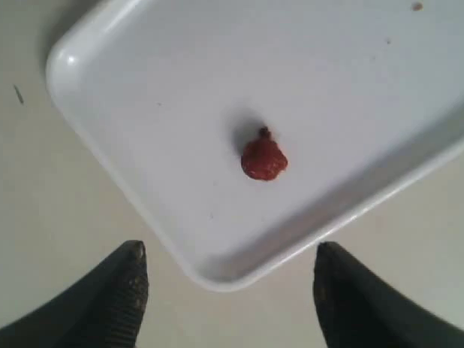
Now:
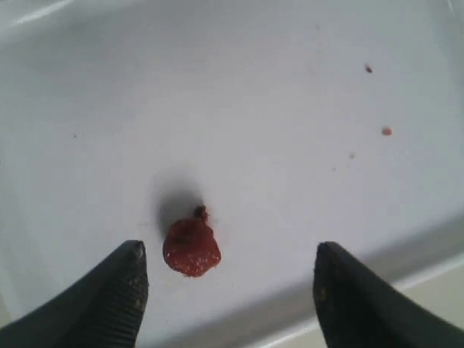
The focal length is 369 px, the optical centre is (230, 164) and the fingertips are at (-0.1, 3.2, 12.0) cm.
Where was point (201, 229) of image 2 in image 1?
[268, 144]
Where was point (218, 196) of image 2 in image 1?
[277, 116]
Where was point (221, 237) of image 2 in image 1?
[284, 146]
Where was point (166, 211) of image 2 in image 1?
[237, 136]
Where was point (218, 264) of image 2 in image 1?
[286, 166]
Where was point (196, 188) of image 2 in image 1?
[258, 114]
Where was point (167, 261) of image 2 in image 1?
[246, 172]
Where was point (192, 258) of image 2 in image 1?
[264, 166]
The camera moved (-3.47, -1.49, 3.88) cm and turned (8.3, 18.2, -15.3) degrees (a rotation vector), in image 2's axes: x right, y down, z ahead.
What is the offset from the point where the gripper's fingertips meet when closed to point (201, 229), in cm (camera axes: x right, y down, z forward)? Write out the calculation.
In image 1: (268, 144)
Lens distortion: small
Without the rotation = (268, 144) rotated by (-8.3, -18.2, 15.3) degrees = (147, 193)
Parallax in x = 147 - 201 = -54 px
Pixels from centre = 147 - 230 = -83 px
Depth = (focal length * move right - pixels from centre * move ahead) / parallax = (369 * (-3.47) - (-83) * 3.88) / (-54) = (-1280.43 - (-322.04)) / (-54) = -958.39 / (-54) = 17.7 cm
Right of the camera = (x - centre x) * depth / focal length = (201 - 230) * 17.7 / 369 = -1.4 cm
Down from the camera = (y - centre y) * depth / focal length = (229 - 164) * 17.7 / 369 = 3.1 cm
From the fingertips = (right, down, depth) - fingertips = (-1.4, 3.1, 17.7) - (-0.1, 3.2, 12.0) = (-1.3, -0.1, 5.7) cm
Would closing now pinch that exact spot? no
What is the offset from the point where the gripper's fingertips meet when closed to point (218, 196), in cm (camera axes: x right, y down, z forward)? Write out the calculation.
In image 1: (277, 116)
Lens distortion: small
Without the rotation = (277, 116) rotated by (-8.3, -18.2, 15.3) degrees = (164, 168)
Parallax in x = 164 - 218 = -54 px
Pixels from centre = 164 - 230 = -66 px
Depth = (focal length * move right - pixels from centre * move ahead) / parallax = (369 * (-3.47) - (-66) * 3.88) / (-54) = (-1280.43 - (-256.08)) / (-54) = -1024.35 / (-54) = 19.0 cm
Right of the camera = (x - centre x) * depth / focal length = (218 - 230) * 19.0 / 369 = -0.6 cm
Down from the camera = (y - centre y) * depth / focal length = (196 - 164) * 19.0 / 369 = 1.6 cm
From the fingertips = (right, down, depth) - fingertips = (-0.6, 1.6, 19.0) - (-0.1, 3.2, 12.0) = (-0.5, -1.6, 7.0) cm
Would closing now pinch that exact spot? no
